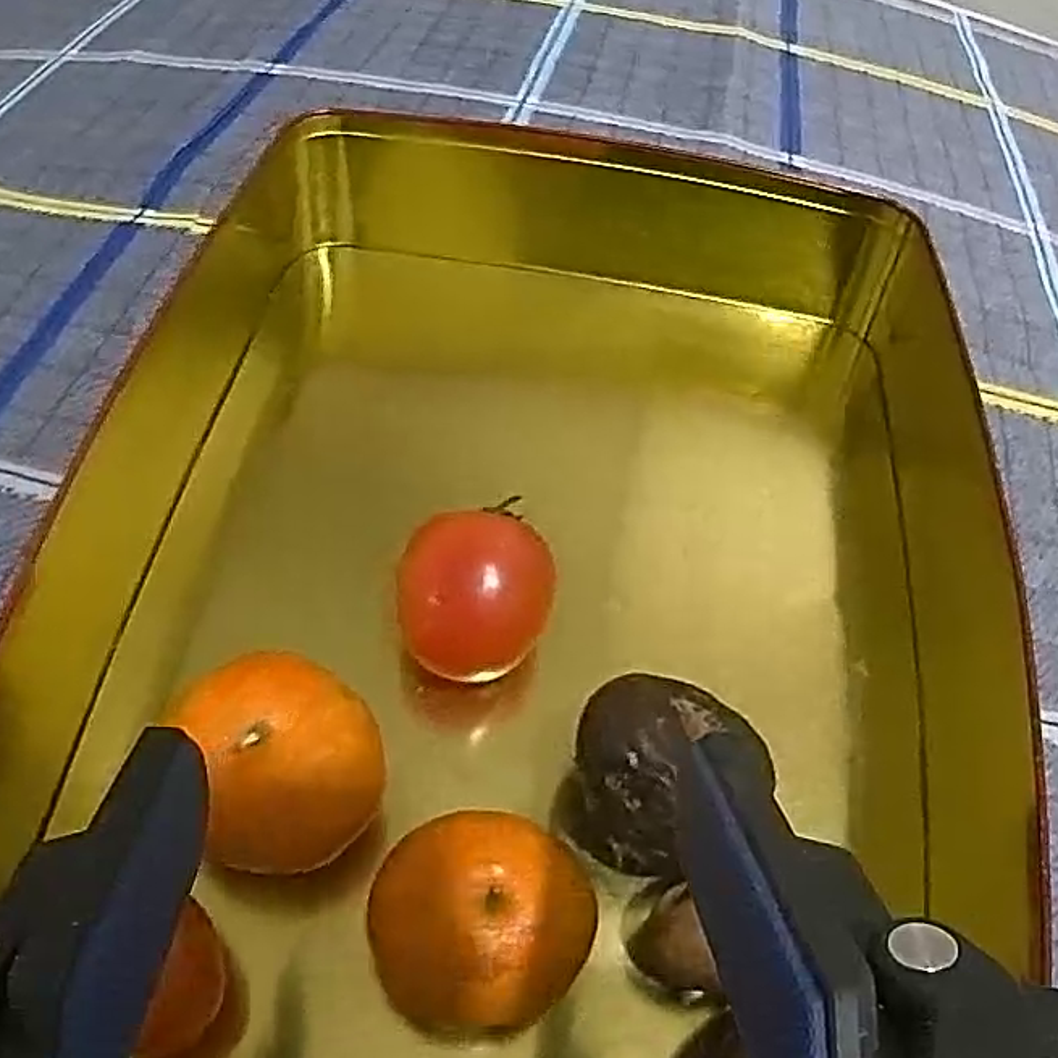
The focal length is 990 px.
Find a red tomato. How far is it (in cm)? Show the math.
Location: (475, 591)
Edge pixels: (475, 509), (475, 685)
Size in the image = 685 - 509 = 176 px
Actual size ~ 3.5 cm
Depth = focal length * actual size / size in the image = 990 * 3.5 / 176 = 19.7 cm
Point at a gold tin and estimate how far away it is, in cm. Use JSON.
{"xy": [947, 364], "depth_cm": 20.8}
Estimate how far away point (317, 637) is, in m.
0.210
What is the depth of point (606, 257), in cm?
27.7
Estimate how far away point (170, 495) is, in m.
0.225
